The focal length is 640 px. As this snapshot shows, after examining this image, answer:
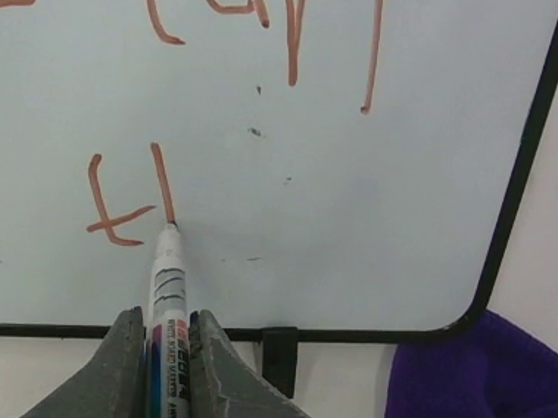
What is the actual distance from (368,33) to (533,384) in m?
0.160

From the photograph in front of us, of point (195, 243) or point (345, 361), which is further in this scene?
point (345, 361)

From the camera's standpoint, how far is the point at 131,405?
3.47 inches

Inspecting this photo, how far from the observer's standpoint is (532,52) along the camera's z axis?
0.661ft

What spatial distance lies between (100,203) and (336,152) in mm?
77

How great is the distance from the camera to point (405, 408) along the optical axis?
0.816 ft

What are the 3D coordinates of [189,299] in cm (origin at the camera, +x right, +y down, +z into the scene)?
(-3.3, 3.3, 22.6)

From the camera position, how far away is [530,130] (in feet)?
0.695

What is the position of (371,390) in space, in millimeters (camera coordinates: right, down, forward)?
(37, 74, 264)

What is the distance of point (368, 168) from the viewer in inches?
8.30

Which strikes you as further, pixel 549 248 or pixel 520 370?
pixel 549 248

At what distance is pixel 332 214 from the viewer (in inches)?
8.52

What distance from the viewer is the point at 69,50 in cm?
17.9

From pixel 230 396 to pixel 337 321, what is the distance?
150mm

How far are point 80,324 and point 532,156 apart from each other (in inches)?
6.37

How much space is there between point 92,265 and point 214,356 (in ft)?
0.381

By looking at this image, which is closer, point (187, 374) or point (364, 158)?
point (187, 374)

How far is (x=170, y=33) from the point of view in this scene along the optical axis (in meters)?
0.183

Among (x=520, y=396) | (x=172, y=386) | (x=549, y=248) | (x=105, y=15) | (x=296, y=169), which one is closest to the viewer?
(x=172, y=386)

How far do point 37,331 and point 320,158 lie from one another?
120 millimetres

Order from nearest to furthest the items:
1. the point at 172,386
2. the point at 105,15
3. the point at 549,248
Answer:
the point at 172,386 → the point at 105,15 → the point at 549,248

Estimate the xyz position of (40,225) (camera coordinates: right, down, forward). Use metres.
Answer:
(-0.079, 0.005, 0.201)

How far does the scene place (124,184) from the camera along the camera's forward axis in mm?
201
